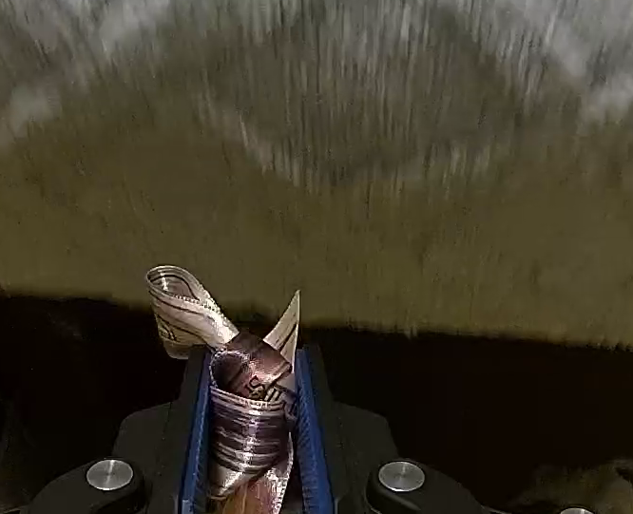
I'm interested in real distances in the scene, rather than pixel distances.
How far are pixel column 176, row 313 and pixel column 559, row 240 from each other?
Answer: ~9.8 cm
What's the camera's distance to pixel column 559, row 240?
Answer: ~14.5 cm
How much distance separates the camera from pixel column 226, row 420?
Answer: ~10.8 cm
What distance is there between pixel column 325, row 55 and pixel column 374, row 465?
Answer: ~7.3 cm
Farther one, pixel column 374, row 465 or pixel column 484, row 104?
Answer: pixel column 484, row 104
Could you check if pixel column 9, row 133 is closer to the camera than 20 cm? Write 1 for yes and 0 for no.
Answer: 1
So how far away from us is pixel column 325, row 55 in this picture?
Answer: ~10.6 cm
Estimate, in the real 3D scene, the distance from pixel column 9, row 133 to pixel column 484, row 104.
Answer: ~11.4 cm
